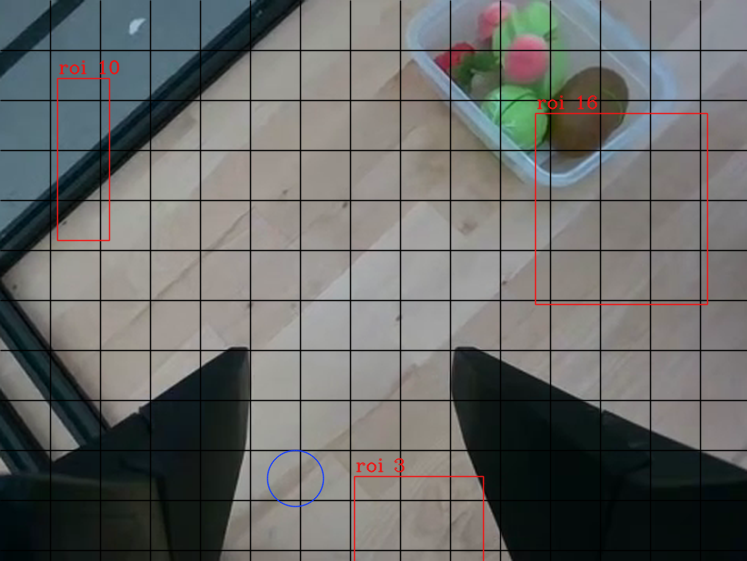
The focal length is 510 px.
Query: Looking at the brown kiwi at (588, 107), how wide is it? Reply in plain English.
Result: The brown kiwi at (588, 107): about 0.046 metres.
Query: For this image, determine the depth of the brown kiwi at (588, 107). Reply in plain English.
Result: Close to 0.352 metres.
